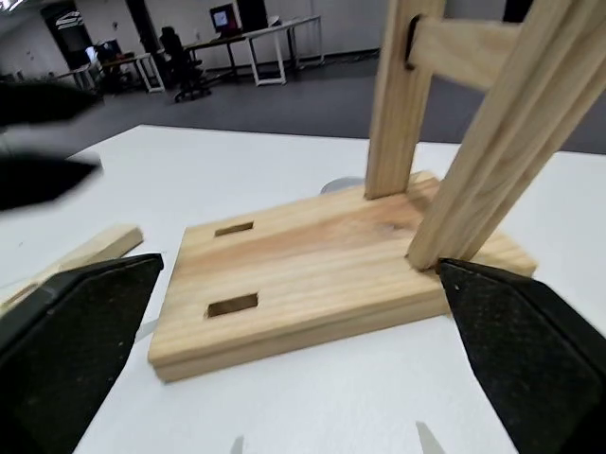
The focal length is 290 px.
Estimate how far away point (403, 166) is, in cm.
23.5
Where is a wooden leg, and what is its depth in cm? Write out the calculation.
Position in the image: (402, 89)
Opposite edges: (375, 94), (426, 102)
Apparent size = √((426 − 375)² + (102 − 94)²) = 52 px
Actual size ≈ 3.6 cm
Distance = focal length × actual size / apparent size = 290 × 3.6 / 52 = 20.1 cm
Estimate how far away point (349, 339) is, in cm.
18.2
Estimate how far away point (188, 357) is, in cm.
16.9
